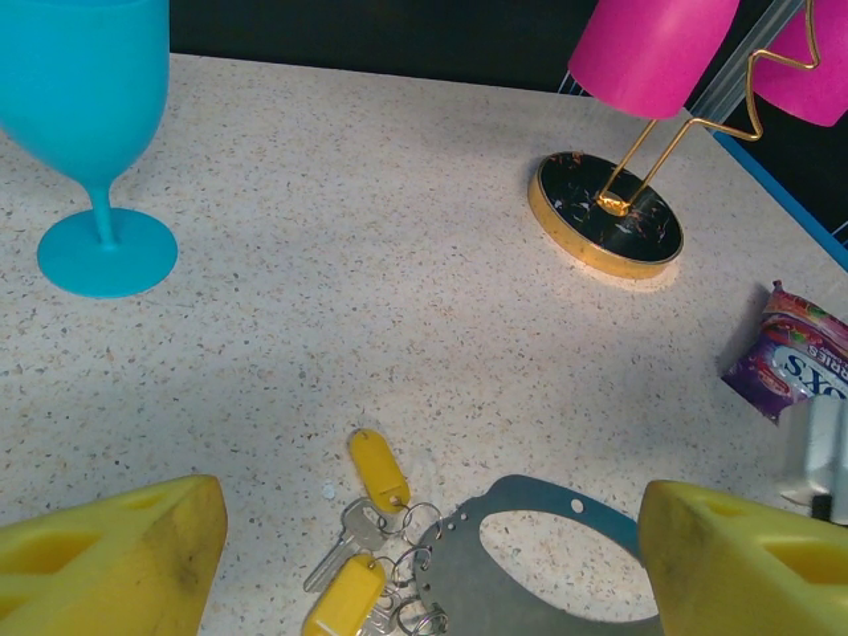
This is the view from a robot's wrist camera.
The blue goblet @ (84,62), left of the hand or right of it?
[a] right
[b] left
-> [b] left
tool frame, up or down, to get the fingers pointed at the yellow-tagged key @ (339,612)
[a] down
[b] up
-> [a] down
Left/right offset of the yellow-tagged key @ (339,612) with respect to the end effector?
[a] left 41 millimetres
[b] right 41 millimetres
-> [a] left 41 millimetres
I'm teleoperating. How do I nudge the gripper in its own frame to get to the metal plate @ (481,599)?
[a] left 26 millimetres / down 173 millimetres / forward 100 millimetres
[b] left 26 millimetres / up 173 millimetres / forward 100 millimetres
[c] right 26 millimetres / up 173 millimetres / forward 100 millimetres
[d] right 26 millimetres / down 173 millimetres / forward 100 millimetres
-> [d] right 26 millimetres / down 173 millimetres / forward 100 millimetres
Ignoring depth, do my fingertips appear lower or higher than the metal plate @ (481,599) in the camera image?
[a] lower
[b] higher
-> [b] higher
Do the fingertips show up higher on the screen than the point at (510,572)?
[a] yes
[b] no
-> [a] yes
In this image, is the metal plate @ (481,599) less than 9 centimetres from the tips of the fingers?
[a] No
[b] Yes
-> [a] No
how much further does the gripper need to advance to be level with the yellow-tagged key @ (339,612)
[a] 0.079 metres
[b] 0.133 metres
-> [a] 0.079 metres
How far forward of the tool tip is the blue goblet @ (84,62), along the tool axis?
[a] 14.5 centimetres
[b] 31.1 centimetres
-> [a] 14.5 centimetres
